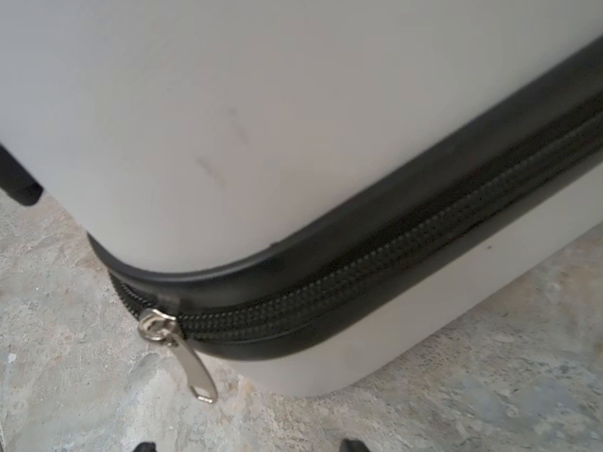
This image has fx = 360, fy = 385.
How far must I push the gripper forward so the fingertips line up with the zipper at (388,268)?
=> Estimated 1.8 cm.
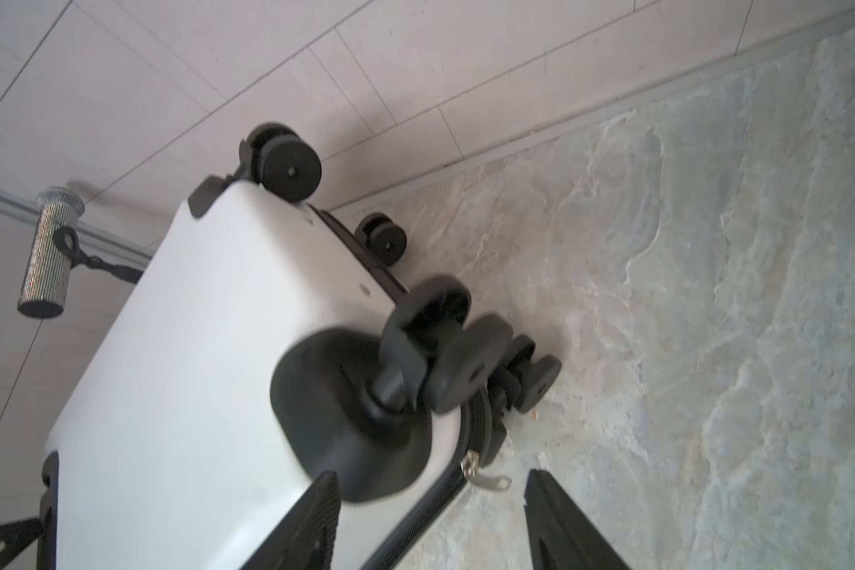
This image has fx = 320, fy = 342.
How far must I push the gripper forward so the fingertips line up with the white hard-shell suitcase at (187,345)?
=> Estimated 11.5 cm.
